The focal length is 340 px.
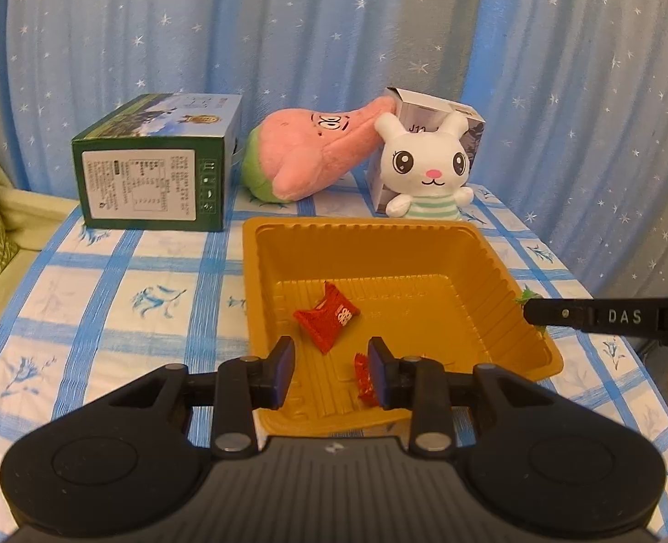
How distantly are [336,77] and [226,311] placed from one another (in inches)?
21.80

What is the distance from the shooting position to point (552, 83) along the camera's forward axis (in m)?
0.53

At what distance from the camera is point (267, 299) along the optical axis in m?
0.30

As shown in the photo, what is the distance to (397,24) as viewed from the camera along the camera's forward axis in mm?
486

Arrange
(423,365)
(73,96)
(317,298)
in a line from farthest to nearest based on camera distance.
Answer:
(73,96) → (317,298) → (423,365)

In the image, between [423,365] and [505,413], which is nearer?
[505,413]

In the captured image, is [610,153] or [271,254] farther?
[610,153]

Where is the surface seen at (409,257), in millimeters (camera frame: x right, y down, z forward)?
(86, -16, 385)

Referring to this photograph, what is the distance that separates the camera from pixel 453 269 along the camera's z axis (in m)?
0.40

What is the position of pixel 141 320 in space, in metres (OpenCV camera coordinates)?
(-0.184, 0.048, 0.288)

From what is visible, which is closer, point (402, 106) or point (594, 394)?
point (594, 394)

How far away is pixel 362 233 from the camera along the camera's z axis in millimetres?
351

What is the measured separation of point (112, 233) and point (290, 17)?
0.51m

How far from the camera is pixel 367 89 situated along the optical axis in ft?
2.03

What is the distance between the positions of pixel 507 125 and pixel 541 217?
10.05 inches

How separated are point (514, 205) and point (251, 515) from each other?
0.84m

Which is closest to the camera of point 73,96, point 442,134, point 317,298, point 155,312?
point 155,312

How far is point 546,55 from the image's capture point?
0.51 metres

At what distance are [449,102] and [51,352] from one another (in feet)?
1.96

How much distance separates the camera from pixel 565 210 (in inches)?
27.28

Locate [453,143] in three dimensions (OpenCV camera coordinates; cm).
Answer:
(15.4, -16.3, 39.8)

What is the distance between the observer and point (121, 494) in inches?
1.58

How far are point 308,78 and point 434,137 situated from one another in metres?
0.37
